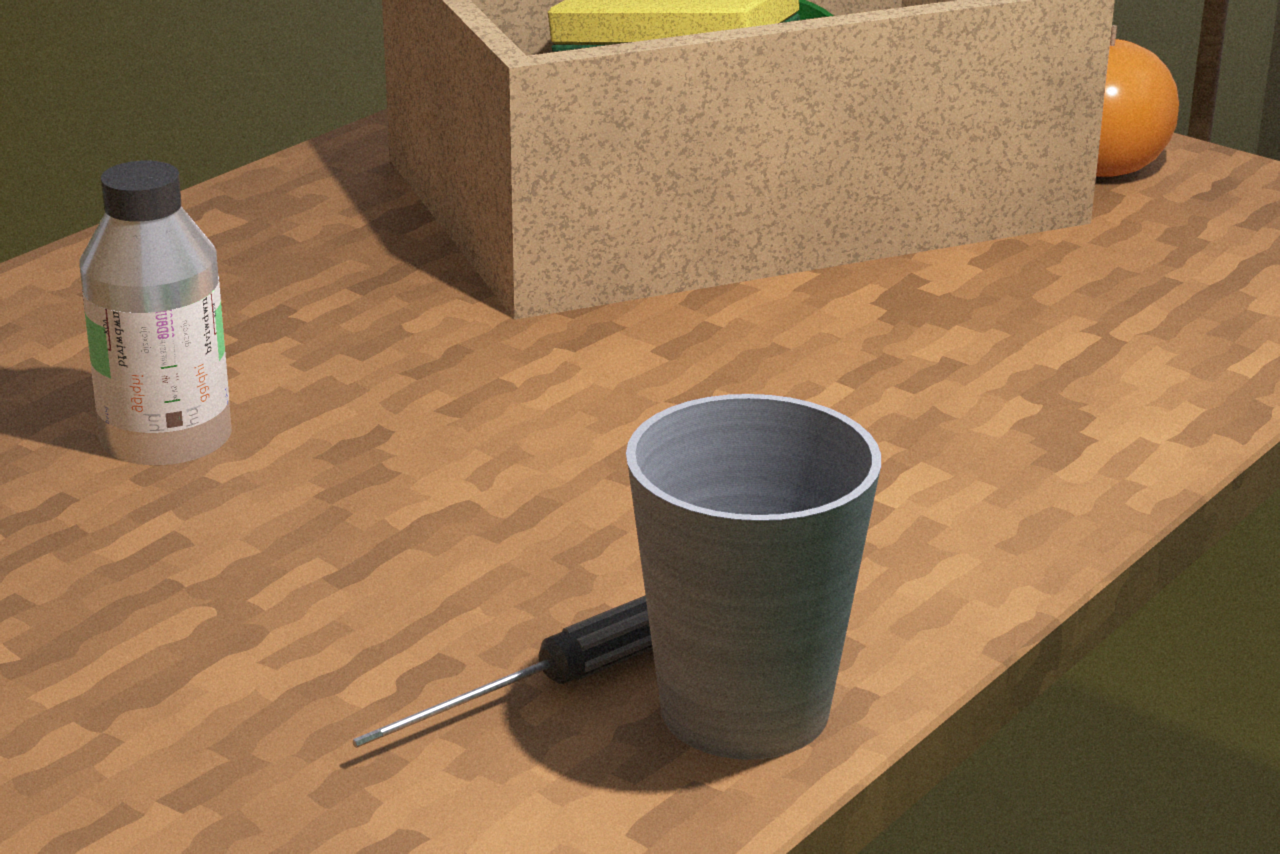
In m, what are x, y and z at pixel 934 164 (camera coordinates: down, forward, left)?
(-0.124, 1.135, -0.139)

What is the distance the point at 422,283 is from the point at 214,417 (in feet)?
0.57

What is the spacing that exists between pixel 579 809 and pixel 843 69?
440mm

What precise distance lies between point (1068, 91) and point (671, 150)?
20.4cm

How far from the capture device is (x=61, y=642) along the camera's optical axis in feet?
2.82

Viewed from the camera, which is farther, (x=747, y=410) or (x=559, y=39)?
(x=559, y=39)

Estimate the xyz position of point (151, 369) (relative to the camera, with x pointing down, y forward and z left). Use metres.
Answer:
(-0.023, 0.949, 0.193)

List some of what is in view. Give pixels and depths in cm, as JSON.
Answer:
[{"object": "sponge", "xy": [657, 19], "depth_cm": 114.3}, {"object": "bottle", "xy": [154, 322], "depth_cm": 94.0}]

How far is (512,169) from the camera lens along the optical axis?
41.46 inches

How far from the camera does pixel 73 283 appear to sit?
1.12 m

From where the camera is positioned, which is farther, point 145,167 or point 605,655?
point 145,167

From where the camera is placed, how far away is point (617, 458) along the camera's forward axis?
0.98 metres

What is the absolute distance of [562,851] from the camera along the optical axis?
758 millimetres

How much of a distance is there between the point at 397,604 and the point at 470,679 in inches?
2.21

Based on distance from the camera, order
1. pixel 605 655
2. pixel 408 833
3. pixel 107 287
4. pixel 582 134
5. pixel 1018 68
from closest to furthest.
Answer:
1. pixel 408 833
2. pixel 605 655
3. pixel 107 287
4. pixel 582 134
5. pixel 1018 68

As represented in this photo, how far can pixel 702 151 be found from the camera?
3.558ft

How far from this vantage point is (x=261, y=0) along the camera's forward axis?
12.738 ft

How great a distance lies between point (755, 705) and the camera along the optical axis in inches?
30.97
